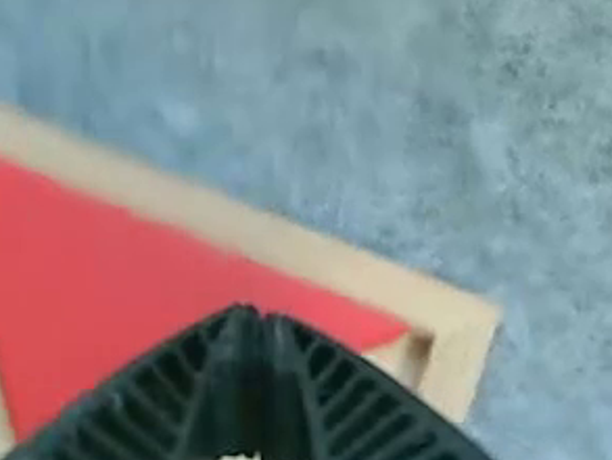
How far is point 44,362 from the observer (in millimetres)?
164

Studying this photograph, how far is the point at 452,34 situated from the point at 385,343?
7.2 cm

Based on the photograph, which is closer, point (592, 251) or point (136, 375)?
point (136, 375)

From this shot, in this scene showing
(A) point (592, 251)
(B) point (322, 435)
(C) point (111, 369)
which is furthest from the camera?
(A) point (592, 251)

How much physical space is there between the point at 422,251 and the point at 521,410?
0.113ft

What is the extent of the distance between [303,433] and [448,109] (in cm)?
10.7

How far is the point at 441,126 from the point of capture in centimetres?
19.4

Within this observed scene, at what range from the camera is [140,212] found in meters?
0.176

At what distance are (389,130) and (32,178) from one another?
0.071 metres

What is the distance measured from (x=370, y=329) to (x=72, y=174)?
6.3cm

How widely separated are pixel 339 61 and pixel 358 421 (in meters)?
0.112

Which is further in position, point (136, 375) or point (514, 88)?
point (514, 88)

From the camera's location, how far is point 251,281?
17.2 centimetres

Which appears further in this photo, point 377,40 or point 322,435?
point 377,40

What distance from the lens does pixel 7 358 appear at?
16.4cm

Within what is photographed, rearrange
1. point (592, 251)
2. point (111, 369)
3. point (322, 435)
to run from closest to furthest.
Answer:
point (322, 435)
point (111, 369)
point (592, 251)

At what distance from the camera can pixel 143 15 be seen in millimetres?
199

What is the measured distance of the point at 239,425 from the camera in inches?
4.47

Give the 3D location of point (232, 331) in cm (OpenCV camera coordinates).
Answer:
(-0.9, 1.2, 11.2)

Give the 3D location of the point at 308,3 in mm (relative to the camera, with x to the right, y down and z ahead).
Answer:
(0, -50, 203)

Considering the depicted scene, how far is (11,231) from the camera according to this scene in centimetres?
17.2

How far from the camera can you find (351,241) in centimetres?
18.5

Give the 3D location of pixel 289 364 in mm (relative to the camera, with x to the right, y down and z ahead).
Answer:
(-2, 15, 110)
